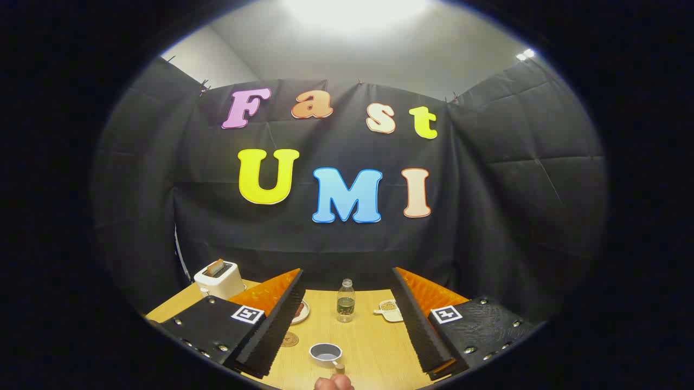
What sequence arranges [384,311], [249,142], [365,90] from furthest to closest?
[365,90] > [249,142] > [384,311]

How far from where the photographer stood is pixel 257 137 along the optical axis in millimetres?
776

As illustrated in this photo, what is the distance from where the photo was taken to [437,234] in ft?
3.073

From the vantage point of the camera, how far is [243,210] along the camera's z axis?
0.756m

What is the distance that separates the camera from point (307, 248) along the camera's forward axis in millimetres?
810

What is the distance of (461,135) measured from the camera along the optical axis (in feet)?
2.973

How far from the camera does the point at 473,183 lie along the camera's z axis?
0.831 metres

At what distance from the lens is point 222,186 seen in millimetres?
733

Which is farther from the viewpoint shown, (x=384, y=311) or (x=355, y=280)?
(x=355, y=280)

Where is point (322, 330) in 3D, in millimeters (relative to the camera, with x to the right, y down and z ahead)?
(-97, 494, 436)

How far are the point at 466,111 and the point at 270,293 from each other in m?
1.301

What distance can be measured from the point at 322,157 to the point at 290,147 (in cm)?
17.3

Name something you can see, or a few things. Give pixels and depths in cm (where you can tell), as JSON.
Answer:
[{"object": "small clear bottle", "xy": [345, 301]}, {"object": "wooden table", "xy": [374, 347]}, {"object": "grey cup", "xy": [326, 352]}, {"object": "round brown coaster", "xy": [289, 339]}, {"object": "small plate", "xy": [303, 312], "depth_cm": 52.9}, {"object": "white toaster", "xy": [219, 277], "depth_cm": 44.9}]

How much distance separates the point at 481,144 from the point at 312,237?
42.57 inches

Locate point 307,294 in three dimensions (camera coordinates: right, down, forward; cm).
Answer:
(-20.4, 48.6, 68.8)

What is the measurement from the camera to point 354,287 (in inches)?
33.22

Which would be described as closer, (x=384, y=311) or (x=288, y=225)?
(x=384, y=311)

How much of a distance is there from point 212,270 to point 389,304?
0.713 metres
